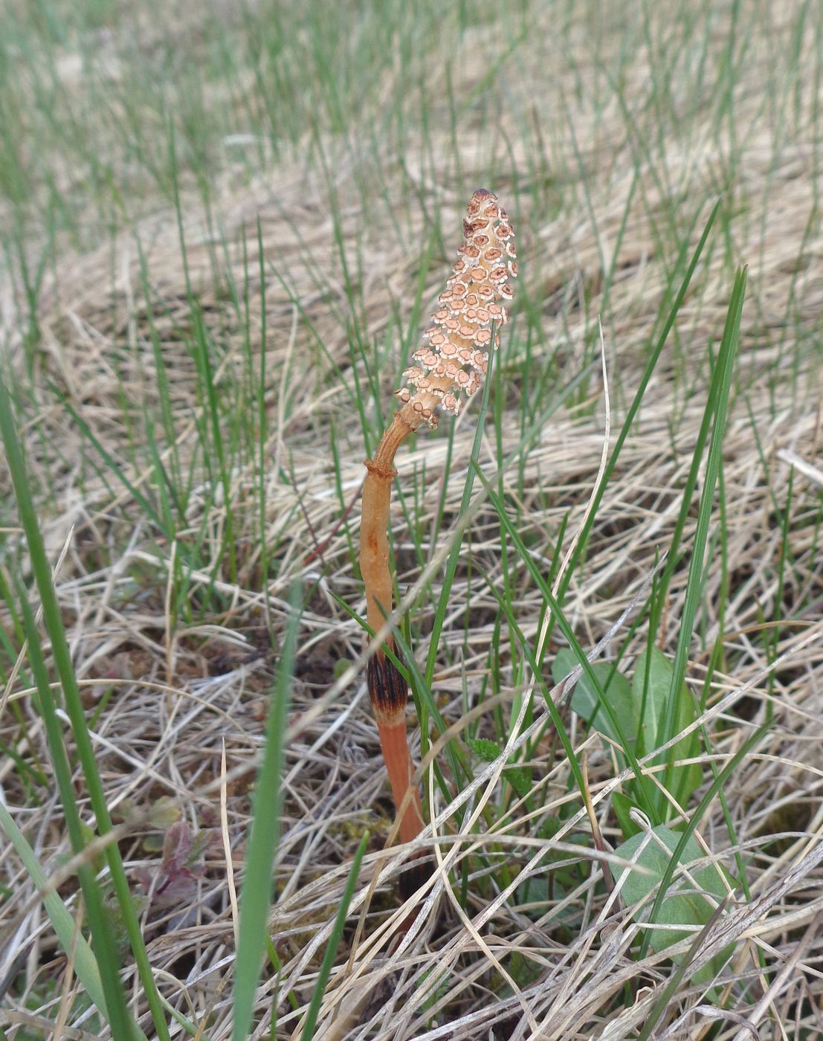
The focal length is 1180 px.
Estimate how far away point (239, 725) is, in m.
0.34
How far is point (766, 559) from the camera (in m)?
0.37
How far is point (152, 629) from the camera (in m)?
0.39
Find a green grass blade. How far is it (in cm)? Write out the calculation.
Pixel: (705, 505)
Opposite edges: (664, 796), (743, 268)
Span in pixels = √((743 − 664)² + (796 − 268)²) = 534 px
Real span ≈ 11.5 cm
Depth = focal length × real span ÷ span in pixels = 1180 × 11.5 ÷ 534 = 25.4 cm
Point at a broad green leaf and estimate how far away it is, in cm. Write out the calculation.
Pixel: (654, 717)
Opposite edges: (646, 650), (688, 798)
Span in pixels = √((688 − 646)² + (798 − 650)²) = 154 px
Real span ≈ 3.8 cm
Depth = focal length × real span ÷ span in pixels = 1180 × 3.8 ÷ 154 = 29.1 cm
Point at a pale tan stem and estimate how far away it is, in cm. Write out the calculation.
Pixel: (375, 616)
Opposite edges: (395, 416), (404, 841)
Span in pixels = √((404 − 395)² + (841 − 416)²) = 425 px
Real span ≈ 9.3 cm
Depth = focal length × real span ÷ span in pixels = 1180 × 9.3 ÷ 425 = 25.8 cm
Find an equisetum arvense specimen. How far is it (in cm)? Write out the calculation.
Pixel: (417, 407)
Opposite edges: (401, 881), (479, 189)
Span in pixels = √((479 − 401)² + (881 − 189)²) = 696 px
Real span ≈ 13.8 cm
Depth = focal length × real span ÷ span in pixels = 1180 × 13.8 ÷ 696 = 23.4 cm
